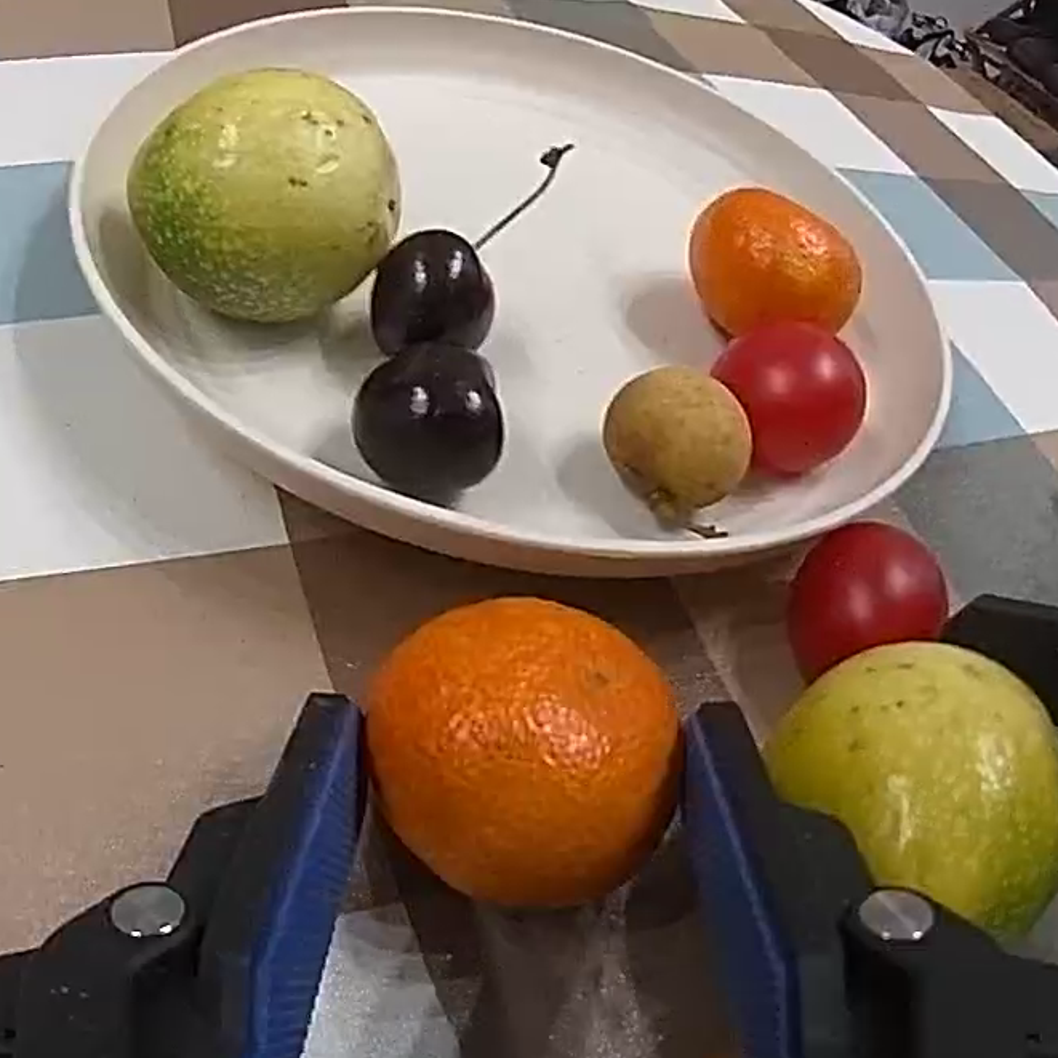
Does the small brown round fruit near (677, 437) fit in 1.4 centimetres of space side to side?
no
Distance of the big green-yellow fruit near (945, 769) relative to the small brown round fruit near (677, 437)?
~9.6 centimetres
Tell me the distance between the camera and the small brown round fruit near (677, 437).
~19.8 centimetres
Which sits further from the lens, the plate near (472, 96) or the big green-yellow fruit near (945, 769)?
the plate
